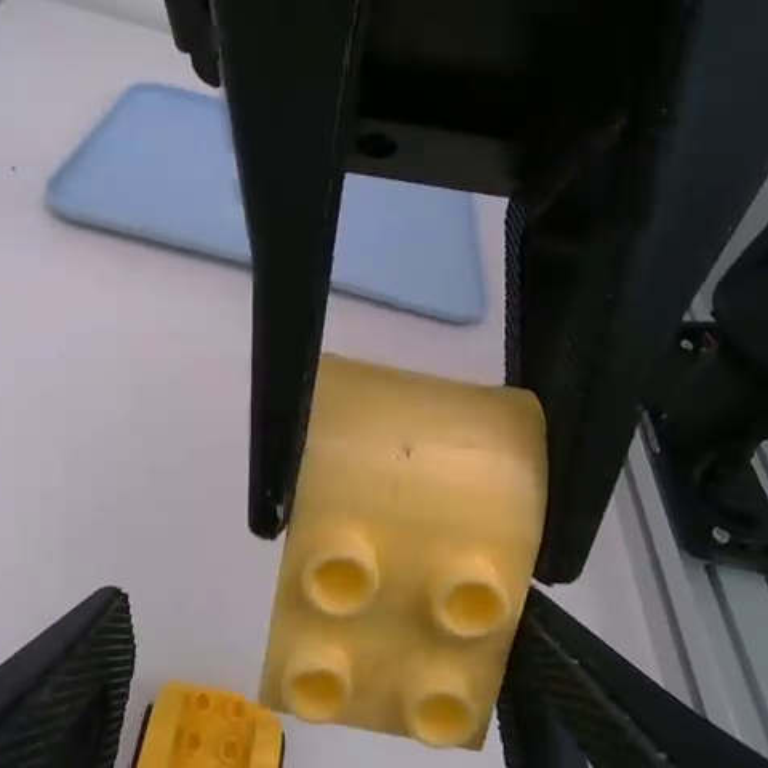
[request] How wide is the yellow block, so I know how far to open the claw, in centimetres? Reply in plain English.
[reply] Looks like 3.1cm.
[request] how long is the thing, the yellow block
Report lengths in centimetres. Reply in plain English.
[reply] close to 4.8cm
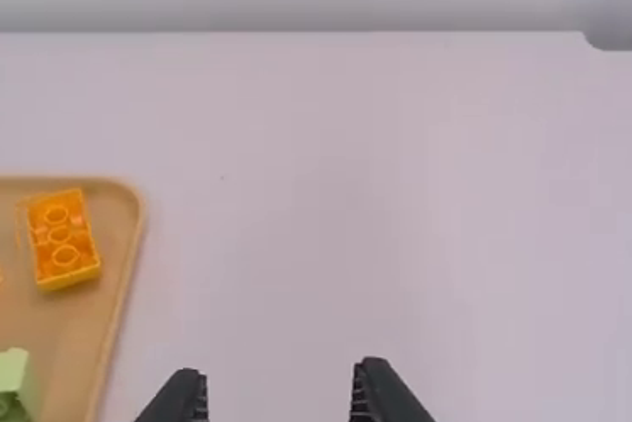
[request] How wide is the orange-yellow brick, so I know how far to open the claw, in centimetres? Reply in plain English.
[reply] Looks like 3.2cm.
